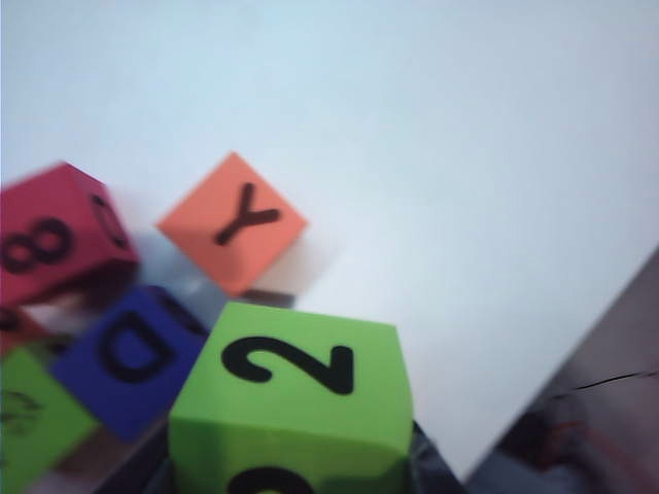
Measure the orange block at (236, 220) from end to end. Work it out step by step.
True size ≈ 4.9 cm
Edge pixels: (196, 263), (270, 185)
Size in pixels = √((270 - 196)² + (263 - 185)²) = 108 px
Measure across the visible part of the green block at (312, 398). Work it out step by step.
True size ≈ 4.8 cm
Edge pixels: (178, 398), (410, 398)
Size in pixels = 410 - 178 = 232 px
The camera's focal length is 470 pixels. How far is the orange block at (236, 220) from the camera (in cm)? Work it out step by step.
Distance = focal length · true size / size in pixels = 470 · 4.9 / 108 = 21.3 cm
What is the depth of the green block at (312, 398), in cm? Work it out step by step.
Distance = focal length · true size / size in pixels = 470 · 4.8 / 232 = 9.7 cm
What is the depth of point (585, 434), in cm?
106.6
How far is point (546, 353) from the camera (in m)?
0.29
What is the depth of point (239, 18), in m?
0.27
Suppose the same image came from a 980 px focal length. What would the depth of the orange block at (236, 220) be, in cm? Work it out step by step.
Distance = focal length · true size / size in pixels = 980 · 4.9 / 108 = 44.5 cm
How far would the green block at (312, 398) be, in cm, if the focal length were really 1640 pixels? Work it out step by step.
Distance = focal length · true size / size in pixels = 1640 · 4.8 / 232 = 33.9 cm
